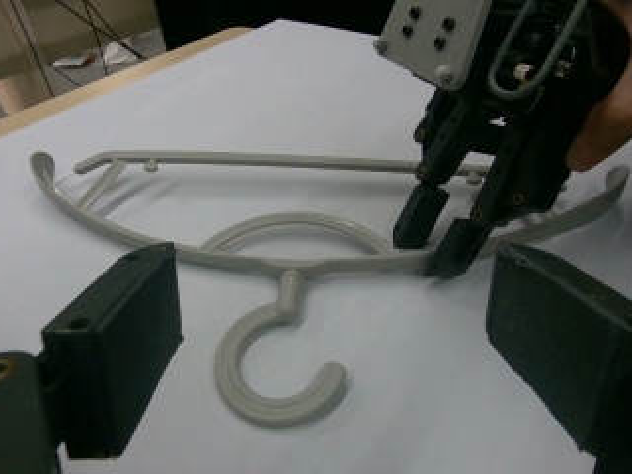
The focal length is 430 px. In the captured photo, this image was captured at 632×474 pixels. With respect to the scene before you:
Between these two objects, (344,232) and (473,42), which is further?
(344,232)

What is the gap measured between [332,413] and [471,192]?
7.64 inches

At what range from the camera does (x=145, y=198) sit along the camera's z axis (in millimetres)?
314

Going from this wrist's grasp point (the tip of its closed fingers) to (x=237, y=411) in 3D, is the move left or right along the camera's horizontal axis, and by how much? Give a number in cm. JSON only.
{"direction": "left", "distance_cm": 4.1}

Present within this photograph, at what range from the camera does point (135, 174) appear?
1.106 feet

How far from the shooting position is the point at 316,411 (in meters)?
0.192

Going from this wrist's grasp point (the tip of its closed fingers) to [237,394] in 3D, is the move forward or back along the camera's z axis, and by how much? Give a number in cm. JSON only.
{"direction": "forward", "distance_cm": 8.3}

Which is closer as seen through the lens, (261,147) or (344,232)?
(344,232)

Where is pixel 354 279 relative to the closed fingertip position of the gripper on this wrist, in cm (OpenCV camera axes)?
(1.7, 1.7, 13.9)

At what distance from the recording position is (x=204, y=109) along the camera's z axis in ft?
1.380

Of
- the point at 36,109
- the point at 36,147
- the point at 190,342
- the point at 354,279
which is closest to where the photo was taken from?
the point at 190,342

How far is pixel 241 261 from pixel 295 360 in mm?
72

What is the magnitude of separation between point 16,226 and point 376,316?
0.842 ft

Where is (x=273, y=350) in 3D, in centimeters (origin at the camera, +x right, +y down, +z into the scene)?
(-2.2, 5.8, 21.7)

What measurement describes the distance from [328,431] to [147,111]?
0.357 metres

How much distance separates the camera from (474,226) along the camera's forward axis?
0.723ft

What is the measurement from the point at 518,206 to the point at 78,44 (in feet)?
5.502

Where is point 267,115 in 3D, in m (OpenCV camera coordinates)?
(-0.046, -0.116, 0.406)

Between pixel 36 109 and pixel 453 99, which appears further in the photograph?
pixel 36 109

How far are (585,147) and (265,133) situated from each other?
0.859 ft

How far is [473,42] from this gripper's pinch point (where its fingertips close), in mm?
112

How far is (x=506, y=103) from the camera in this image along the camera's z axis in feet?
0.628

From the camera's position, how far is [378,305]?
9.38 inches

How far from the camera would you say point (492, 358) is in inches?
8.38

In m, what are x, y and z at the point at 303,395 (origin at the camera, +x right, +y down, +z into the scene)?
(-0.006, 0.073, 0.197)

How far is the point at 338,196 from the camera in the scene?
312 millimetres

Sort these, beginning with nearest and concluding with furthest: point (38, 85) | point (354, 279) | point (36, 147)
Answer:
point (354, 279) < point (36, 147) < point (38, 85)
